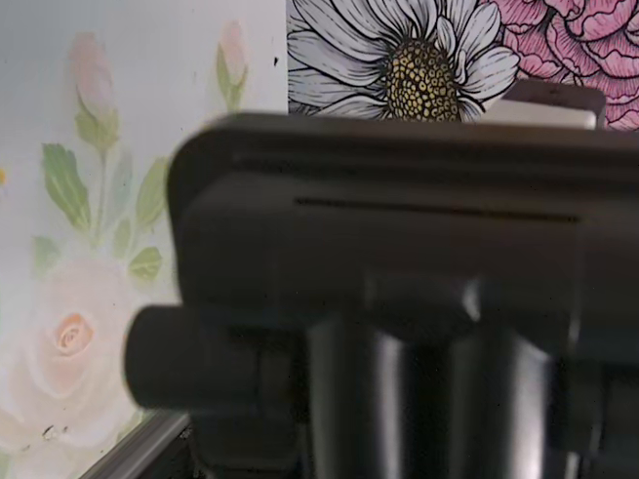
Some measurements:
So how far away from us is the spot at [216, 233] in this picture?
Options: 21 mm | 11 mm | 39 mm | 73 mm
73 mm

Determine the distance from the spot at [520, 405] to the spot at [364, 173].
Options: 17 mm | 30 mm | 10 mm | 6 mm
30 mm

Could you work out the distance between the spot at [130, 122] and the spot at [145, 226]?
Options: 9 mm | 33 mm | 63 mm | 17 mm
63 mm

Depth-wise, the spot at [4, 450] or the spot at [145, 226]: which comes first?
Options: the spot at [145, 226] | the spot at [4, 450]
the spot at [4, 450]

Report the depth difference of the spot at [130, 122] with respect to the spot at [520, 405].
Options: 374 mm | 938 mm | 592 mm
374 mm

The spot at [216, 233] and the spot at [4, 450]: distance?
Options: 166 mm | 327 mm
327 mm

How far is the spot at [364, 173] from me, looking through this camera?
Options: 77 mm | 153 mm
77 mm

